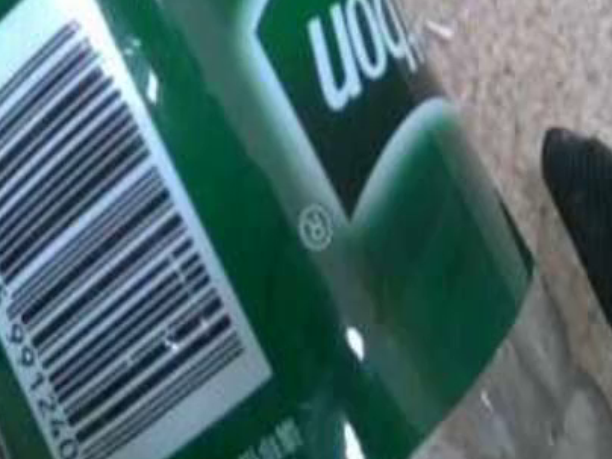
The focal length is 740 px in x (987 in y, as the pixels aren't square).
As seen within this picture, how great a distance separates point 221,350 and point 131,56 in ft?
0.087

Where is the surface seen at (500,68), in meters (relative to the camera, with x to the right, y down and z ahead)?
(0.037, -0.024, 0.152)

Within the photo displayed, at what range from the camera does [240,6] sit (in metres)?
0.083

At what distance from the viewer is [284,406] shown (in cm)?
8.2

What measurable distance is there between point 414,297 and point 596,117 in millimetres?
84

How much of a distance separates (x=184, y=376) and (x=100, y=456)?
0.045 feet

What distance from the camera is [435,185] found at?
0.308 feet

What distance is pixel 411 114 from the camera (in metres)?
0.094

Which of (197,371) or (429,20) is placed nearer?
(197,371)

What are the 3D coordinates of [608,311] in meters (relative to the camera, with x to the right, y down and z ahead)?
(0.044, 0.009, 0.122)

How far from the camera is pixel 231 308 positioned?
3.20 inches

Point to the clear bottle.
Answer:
(184, 114)

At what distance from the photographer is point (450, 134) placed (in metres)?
0.100

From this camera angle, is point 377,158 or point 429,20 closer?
point 377,158

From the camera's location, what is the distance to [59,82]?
3.12 inches

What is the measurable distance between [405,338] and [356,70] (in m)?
0.024

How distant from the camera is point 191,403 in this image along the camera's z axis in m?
0.084
